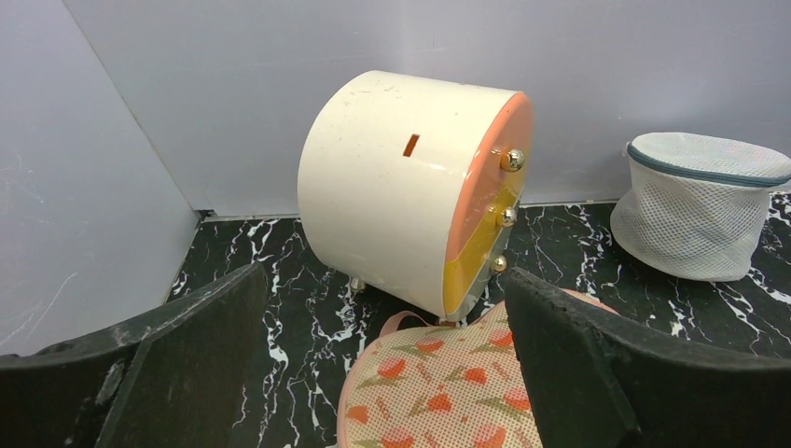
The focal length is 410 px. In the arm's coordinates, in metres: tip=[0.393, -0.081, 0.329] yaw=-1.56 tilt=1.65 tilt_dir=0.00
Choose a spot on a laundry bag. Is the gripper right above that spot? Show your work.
Laundry bag: pixel (687, 218)
Spot straight below the gripper: below the image
Offset right in the image ≈ 0.310 m
Offset up in the image ≈ 0.219 m
Image right, in the arm's axes = (cos(yaw), sin(yaw)) = (cos(-1.56), sin(-1.56)) = (0.011, -1.000)
Image up, in the arm's axes = (-sin(yaw), cos(yaw)) = (1.000, 0.011)
Move = offset right × image right + offset up × image up = 0.310 × (0.011, -1.000) + 0.219 × (1.000, 0.011) = (0.222, -0.308) m
Target = tip + move = (0.393, -0.081) + (0.222, -0.308) = (0.615, -0.389) m
Distance to move = √(0.222² + (-0.308)²) = 0.380 m
Lined up (within 0.02 m)? 0.380 ≥ 0.02, so no
